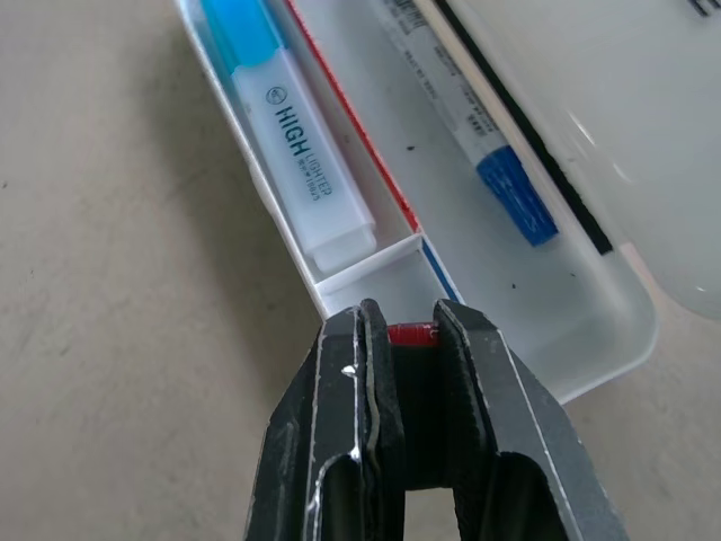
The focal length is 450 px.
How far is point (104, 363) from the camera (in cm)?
15.0
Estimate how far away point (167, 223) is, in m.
0.159
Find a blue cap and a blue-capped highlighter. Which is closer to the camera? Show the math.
Blue cap: pixel (246, 34), depth ≈ 15.7 cm
Blue-capped highlighter: pixel (329, 214), depth ≈ 13.7 cm
Depths: 13.7 < 15.7
Answer: blue-capped highlighter
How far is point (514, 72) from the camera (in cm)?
13.5
